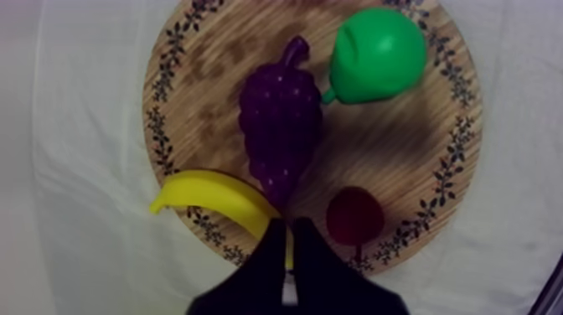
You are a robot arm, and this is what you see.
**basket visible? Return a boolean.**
False

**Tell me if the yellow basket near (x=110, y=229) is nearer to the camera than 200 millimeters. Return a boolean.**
I don't see a yellow basket.

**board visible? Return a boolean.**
True

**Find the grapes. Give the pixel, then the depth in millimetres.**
(x=281, y=126), 241 millimeters

